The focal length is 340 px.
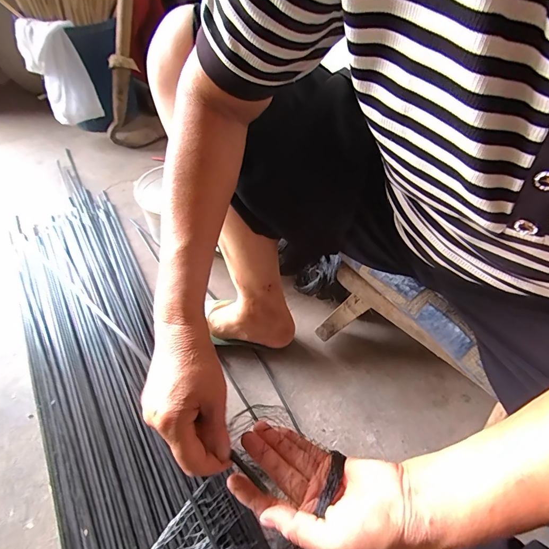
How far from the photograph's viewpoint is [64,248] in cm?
66.7

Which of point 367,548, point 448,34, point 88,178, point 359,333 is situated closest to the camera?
point 448,34

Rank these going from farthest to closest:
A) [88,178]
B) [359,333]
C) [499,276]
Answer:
[88,178] > [359,333] > [499,276]

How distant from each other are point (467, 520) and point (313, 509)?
0.109 metres

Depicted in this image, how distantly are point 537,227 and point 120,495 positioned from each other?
0.528 meters

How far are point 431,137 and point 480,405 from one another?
50.5 cm

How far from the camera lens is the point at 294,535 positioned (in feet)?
0.835

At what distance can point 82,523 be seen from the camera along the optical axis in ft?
1.405

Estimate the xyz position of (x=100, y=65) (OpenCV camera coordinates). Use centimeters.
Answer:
(-44.3, -53.4, 85.5)

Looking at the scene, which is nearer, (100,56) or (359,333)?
(359,333)

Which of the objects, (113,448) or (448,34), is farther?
(113,448)

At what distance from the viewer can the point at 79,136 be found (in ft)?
3.150

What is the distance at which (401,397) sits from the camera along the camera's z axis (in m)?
0.556

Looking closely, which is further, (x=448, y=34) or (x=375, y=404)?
(x=375, y=404)

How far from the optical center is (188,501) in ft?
1.416

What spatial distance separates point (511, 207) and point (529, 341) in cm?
19.2

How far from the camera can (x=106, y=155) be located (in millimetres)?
894

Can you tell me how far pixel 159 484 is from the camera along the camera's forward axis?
0.447 m

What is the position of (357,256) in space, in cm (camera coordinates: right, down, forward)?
(10.7, -2.3, 44.8)

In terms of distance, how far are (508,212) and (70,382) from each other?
1.963ft

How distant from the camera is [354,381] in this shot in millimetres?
570

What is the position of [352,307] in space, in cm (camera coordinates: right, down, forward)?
(11.7, 4.9, 51.8)

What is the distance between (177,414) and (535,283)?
0.299m
